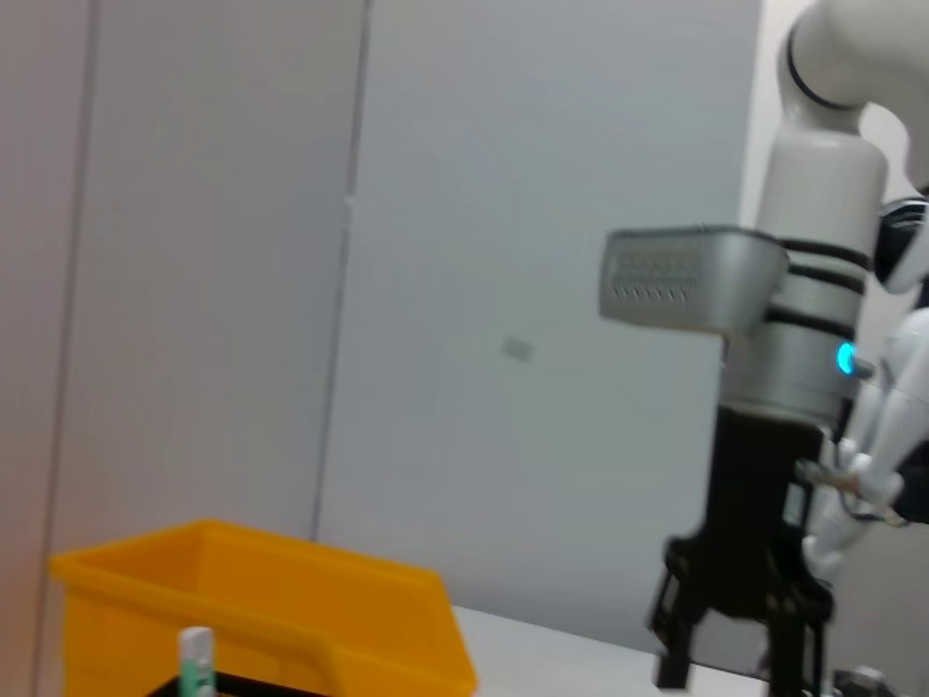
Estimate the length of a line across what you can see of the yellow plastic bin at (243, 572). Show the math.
Physical span ≈ 22.0 cm
Edge pixels: (66, 609), (450, 609)
Apparent span = 450 − 66 = 384 px
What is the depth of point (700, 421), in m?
0.849
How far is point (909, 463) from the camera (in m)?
1.800
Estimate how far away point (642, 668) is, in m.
0.762
